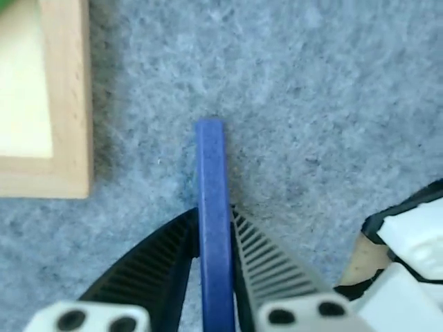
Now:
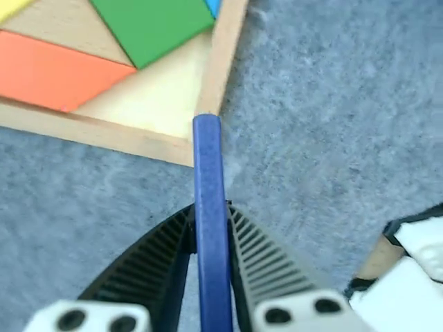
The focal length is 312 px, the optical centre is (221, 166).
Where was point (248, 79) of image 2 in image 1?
[131, 57]
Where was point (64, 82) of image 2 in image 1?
out of view
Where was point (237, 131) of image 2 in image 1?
[133, 136]
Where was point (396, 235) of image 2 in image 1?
[379, 233]
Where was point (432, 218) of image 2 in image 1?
[422, 205]
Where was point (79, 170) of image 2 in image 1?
out of view
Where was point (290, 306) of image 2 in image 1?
on the gripper
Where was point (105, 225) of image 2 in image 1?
out of view
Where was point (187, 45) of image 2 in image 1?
[10, 15]
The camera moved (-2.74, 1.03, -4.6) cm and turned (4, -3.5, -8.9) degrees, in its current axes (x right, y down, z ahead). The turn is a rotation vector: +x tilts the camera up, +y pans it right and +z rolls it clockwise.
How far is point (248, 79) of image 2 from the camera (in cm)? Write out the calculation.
Match in image 1: (131, 57)
Lens distortion: small
Without the rotation = (131, 57) rotated by (-4, 3.5, 8.9) degrees = (169, 72)
Shift in x = 169 - 248 = -79 px
Pixels from centre = 169 - 221 = -52 px
Depth = (focal length * move right - pixels from centre * move ahead) / shift = (312 * (-2.74) - (-52) * (-4.6)) / (-79) = (-854.88 - 239.2) / (-79) = -1094.08 / (-79) = 13.8 cm
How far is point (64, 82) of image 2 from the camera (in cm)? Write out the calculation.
Match in image 1: out of view, so can't triangulate
Depth by eye: about 12.5 cm
